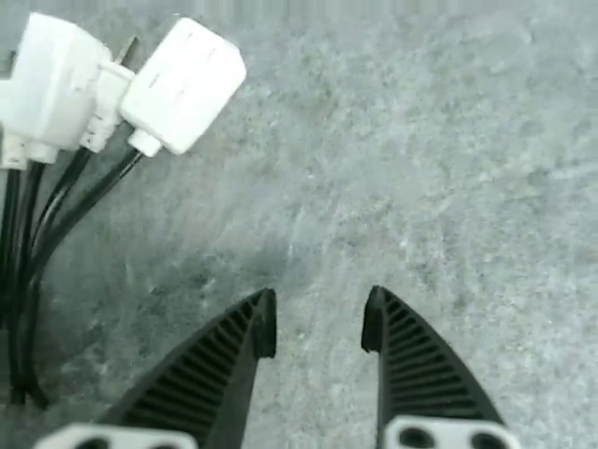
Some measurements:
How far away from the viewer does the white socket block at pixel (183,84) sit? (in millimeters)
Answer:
165 mm
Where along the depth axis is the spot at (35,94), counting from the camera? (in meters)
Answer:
0.159 m
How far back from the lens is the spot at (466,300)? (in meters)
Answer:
0.167 m
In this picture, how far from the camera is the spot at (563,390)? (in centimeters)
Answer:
16.1 cm
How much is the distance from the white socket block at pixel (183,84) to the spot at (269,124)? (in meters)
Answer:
0.038 m
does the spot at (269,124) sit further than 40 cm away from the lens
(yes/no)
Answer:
no
